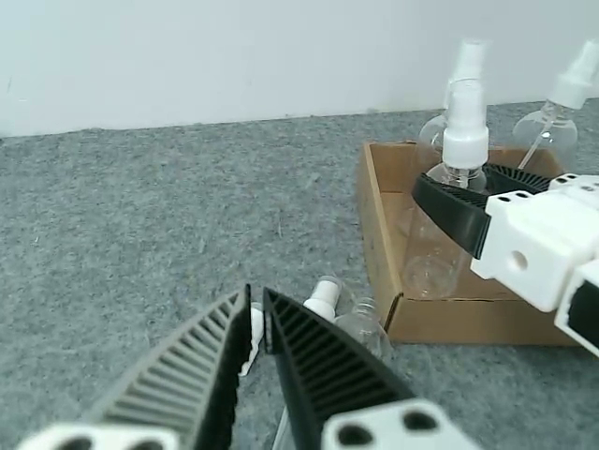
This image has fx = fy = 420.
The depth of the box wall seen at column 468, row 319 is 0.251 m.
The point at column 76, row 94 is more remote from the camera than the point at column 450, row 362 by 0.156 m.
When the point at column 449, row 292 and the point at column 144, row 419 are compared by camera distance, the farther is the point at column 449, row 292.
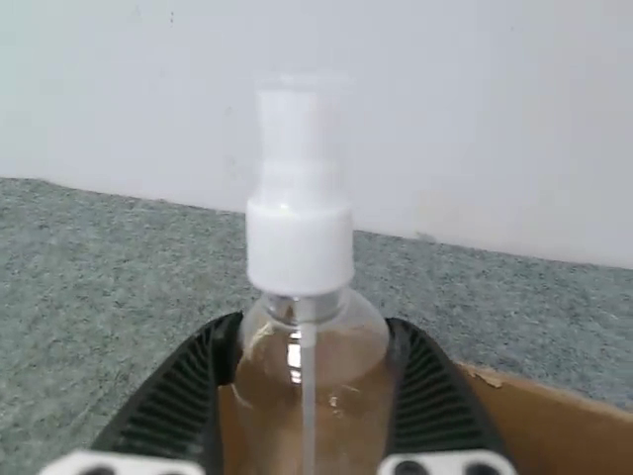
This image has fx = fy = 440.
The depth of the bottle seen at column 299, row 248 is 0.107 m.
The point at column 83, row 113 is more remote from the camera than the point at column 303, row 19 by 0.092 m.
